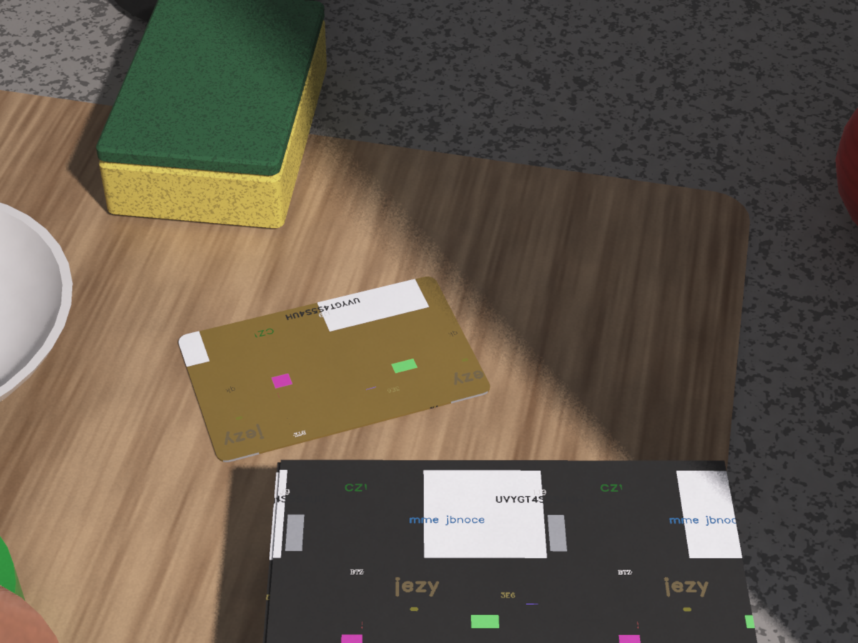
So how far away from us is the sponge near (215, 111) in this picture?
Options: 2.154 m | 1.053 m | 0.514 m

0.514 m

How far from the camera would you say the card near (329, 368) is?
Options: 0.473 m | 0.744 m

0.473 m

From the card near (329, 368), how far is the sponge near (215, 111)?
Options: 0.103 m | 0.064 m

0.103 m

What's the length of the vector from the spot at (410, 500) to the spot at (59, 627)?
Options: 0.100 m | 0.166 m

0.100 m

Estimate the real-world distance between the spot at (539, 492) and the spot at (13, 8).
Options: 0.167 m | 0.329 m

0.329 m

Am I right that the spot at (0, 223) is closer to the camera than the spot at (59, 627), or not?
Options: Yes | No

No

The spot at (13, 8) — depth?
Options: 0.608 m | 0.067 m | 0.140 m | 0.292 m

0.608 m

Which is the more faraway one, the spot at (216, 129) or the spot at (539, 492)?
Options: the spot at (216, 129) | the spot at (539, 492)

the spot at (216, 129)

